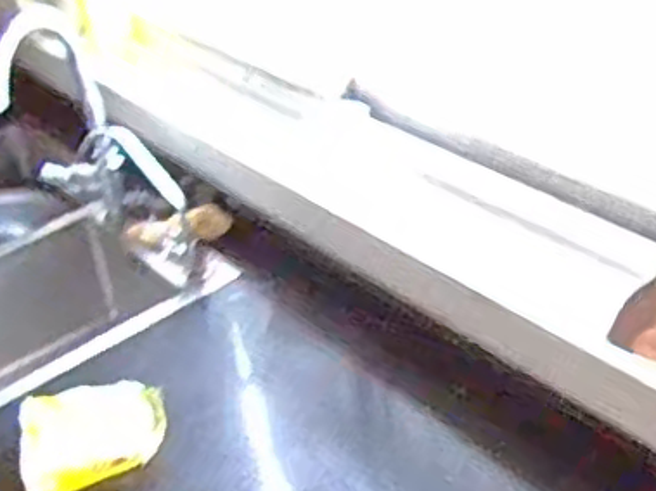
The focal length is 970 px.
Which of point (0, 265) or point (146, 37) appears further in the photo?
point (146, 37)

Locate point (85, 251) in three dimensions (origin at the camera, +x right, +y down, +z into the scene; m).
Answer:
(-0.373, 0.009, 1.488)

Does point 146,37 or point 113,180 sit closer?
point 113,180

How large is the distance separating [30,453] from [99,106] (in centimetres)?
50.3

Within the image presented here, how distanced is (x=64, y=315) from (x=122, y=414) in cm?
52.2

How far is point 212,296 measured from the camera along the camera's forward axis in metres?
1.311

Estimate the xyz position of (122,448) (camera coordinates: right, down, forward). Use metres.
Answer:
(-0.223, 0.220, 1.042)

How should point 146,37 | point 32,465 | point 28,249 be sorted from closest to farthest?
1. point 32,465
2. point 28,249
3. point 146,37

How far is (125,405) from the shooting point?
1.064 metres

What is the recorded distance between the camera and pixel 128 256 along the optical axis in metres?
1.487

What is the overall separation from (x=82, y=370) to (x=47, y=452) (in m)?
0.204

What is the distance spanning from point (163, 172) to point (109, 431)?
405 millimetres

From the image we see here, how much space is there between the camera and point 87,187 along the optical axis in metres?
1.389

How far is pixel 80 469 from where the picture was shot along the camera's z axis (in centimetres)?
103.4

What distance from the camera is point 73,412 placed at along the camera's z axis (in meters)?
1.055

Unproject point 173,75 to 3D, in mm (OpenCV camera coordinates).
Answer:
(-258, -285, 1625)

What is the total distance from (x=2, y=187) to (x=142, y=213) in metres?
0.438

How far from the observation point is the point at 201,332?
1.332 metres

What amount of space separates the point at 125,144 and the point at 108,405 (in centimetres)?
39.3

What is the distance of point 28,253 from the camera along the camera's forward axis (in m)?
1.456

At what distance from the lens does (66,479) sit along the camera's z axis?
3.382 feet

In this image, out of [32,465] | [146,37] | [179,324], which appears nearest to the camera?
[32,465]

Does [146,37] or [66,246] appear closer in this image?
[66,246]
